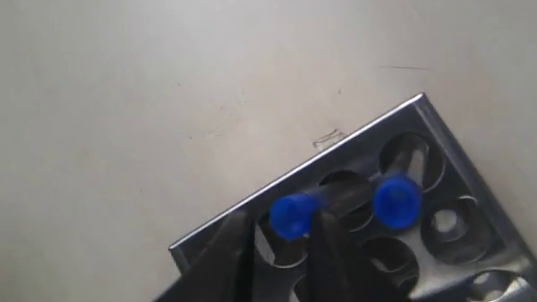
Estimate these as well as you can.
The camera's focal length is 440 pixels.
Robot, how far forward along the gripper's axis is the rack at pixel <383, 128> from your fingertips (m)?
That'd be 0.038 metres.
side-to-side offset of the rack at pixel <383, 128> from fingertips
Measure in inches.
My estimate is 1.4 inches to the right.
